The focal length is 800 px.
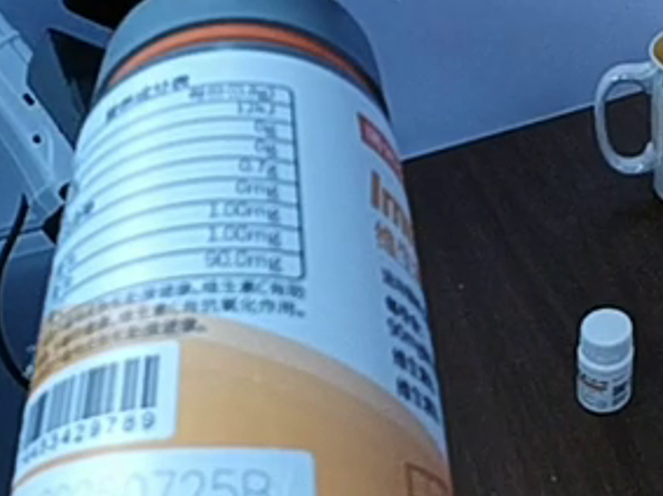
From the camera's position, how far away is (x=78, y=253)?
3.48 inches

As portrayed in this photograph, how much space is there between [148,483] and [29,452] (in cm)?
1.8

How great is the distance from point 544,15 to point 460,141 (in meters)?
0.15

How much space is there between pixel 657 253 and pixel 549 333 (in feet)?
0.35

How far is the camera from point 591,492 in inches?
16.24

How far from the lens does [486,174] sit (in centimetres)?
66.3

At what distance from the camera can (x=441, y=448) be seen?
0.09m

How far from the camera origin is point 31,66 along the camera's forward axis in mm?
471

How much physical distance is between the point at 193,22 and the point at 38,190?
0.41m

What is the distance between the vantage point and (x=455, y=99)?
2.456ft

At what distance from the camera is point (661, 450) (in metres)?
0.42

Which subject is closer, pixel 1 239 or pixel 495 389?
pixel 495 389

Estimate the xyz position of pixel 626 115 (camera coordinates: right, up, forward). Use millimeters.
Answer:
(271, 114, 686)

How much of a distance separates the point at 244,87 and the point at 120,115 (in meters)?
0.02

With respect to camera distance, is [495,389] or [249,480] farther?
[495,389]

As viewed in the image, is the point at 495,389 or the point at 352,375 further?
the point at 495,389

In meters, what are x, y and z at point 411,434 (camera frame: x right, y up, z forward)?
(0.008, -0.019, 0.081)

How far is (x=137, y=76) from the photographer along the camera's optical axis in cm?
10.0

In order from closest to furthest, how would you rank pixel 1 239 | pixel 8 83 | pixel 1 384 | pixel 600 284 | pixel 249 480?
pixel 249 480
pixel 8 83
pixel 600 284
pixel 1 384
pixel 1 239

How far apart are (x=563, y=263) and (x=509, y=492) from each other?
19.2cm

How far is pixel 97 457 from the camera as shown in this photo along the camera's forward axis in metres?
0.07

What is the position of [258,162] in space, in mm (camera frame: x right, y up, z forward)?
(-8, 10, 89)

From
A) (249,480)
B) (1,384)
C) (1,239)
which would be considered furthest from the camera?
(1,239)
